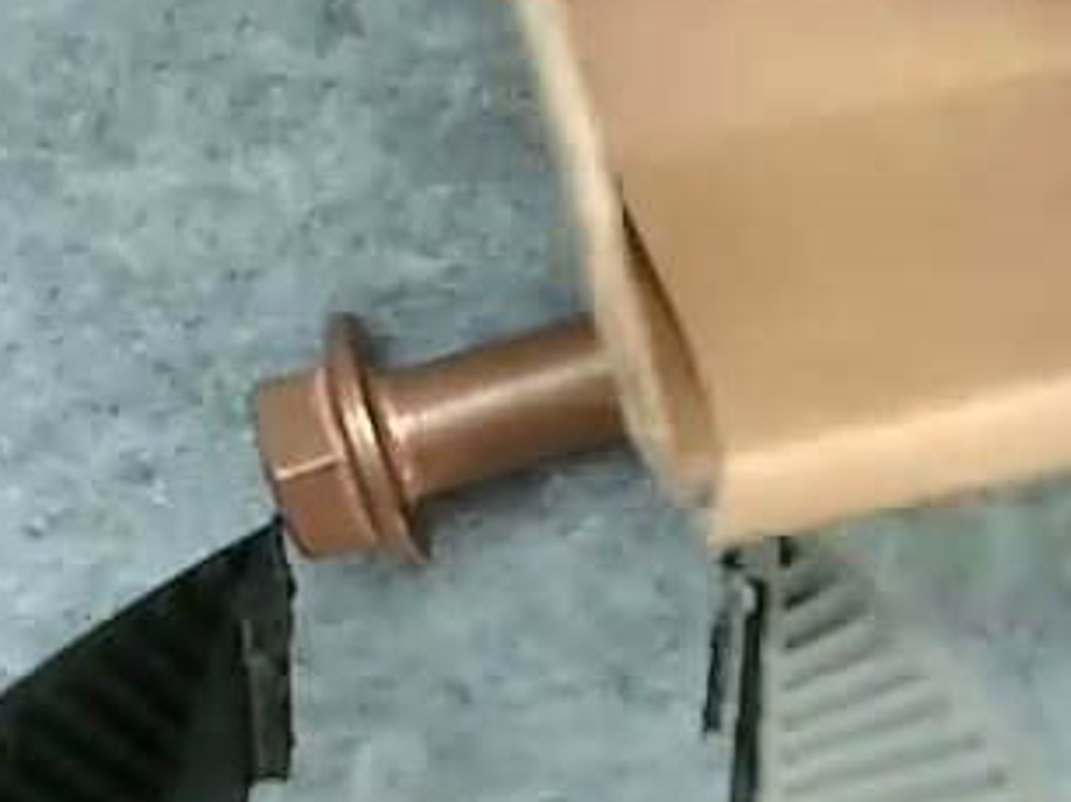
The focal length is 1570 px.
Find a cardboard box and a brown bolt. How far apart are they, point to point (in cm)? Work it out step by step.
Cardboard box: pixel (950, 201), depth: about 9.9 cm
Brown bolt: pixel (365, 443), depth: about 12.0 cm
Gap across the image: about 4.0 cm
Depth gap = 12.0 - 9.9 = 2.1 cm
Distance = sqrt(gap across the image^2 + depth gap^2) = sqrt(4.0^2 + 2.1^2) = 4.5 cm
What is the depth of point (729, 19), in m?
0.117
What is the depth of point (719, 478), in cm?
7.6
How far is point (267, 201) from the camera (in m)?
0.126
